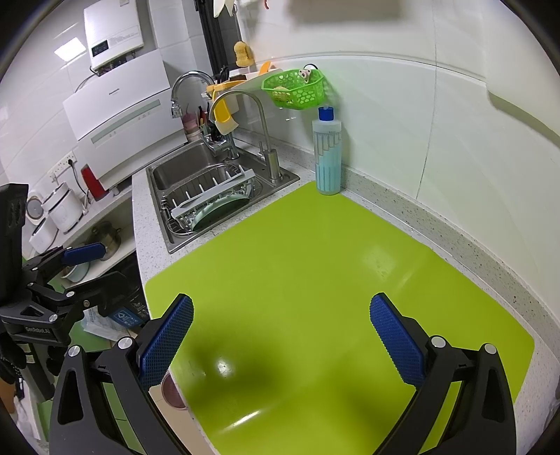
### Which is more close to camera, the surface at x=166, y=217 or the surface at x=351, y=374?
surface at x=351, y=374

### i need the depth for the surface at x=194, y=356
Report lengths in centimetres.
28.9

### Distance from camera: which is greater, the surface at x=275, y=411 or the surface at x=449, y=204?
surface at x=449, y=204

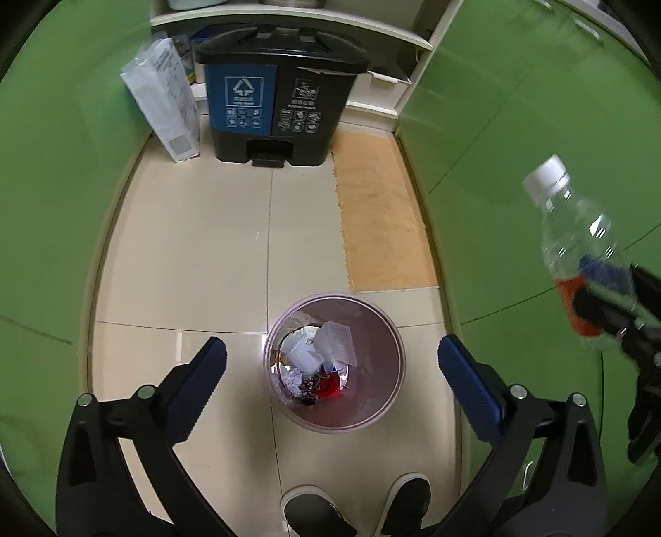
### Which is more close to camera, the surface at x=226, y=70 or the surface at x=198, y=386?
surface at x=198, y=386

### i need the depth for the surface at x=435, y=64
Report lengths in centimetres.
56.8

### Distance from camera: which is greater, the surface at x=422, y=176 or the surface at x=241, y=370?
surface at x=422, y=176

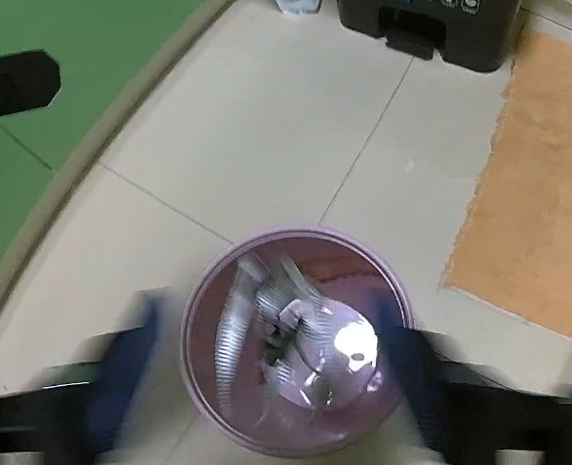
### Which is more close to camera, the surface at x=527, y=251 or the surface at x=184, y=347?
surface at x=184, y=347

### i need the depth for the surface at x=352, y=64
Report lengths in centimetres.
68.5

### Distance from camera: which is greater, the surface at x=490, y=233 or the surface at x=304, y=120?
surface at x=304, y=120

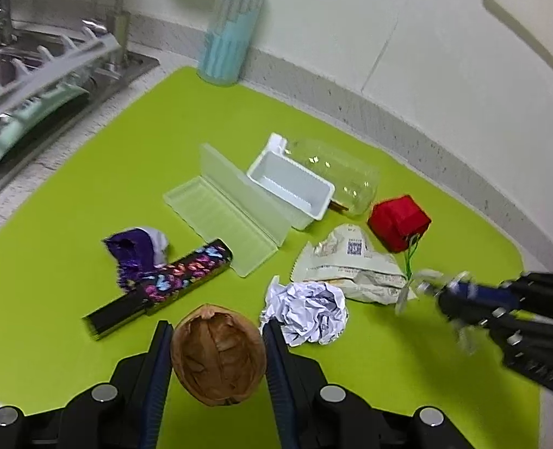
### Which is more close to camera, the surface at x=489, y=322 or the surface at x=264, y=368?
surface at x=264, y=368

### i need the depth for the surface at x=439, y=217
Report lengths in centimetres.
46.8

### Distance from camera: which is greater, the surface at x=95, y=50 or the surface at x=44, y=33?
surface at x=44, y=33

